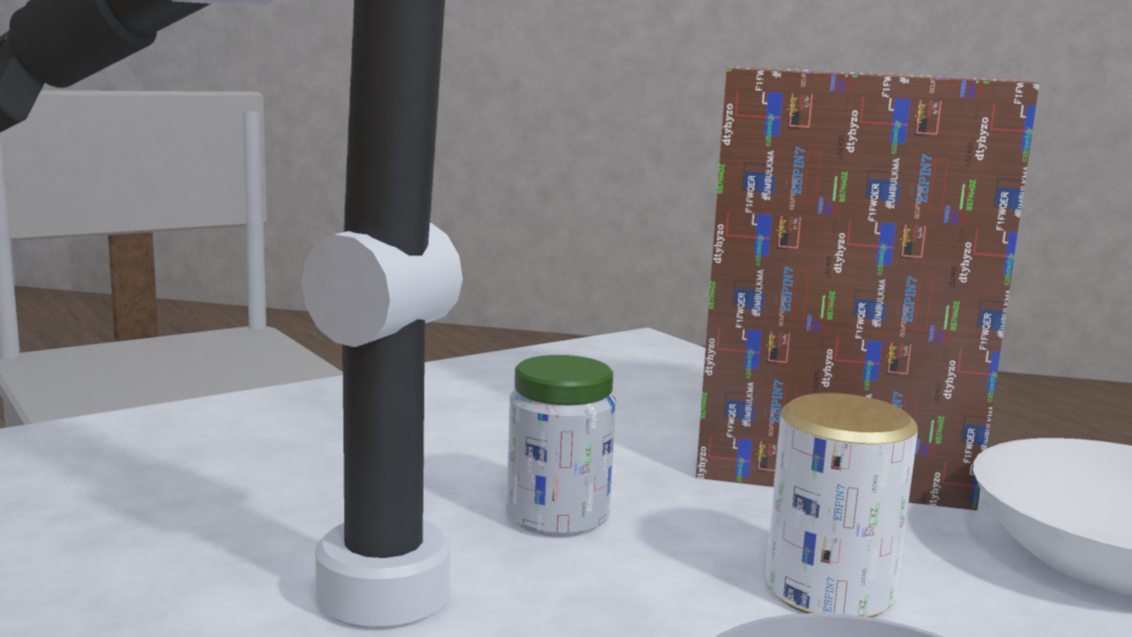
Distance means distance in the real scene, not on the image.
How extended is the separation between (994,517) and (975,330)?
13.1cm

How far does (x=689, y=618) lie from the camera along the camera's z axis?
60.2 cm

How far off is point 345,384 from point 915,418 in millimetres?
400

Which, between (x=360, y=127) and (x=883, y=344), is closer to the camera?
(x=360, y=127)

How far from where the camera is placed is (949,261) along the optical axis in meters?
0.72

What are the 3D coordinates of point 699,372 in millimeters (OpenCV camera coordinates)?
(127, 52, 1048)

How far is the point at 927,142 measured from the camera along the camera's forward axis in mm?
709

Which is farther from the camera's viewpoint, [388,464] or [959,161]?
[959,161]

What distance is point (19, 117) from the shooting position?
66.5cm

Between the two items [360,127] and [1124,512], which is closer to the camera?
[360,127]

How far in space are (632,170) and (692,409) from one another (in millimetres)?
2603

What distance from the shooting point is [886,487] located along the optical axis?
0.59 m

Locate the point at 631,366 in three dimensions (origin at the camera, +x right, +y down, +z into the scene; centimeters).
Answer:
(6.3, 4.6, 105.9)

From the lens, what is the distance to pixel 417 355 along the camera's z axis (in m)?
0.56

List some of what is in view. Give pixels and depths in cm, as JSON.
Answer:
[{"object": "jar", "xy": [561, 445], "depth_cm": 67.2}]

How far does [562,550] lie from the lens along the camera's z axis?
2.216 feet

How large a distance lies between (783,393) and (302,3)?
314.1 centimetres

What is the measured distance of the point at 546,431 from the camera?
2.202ft
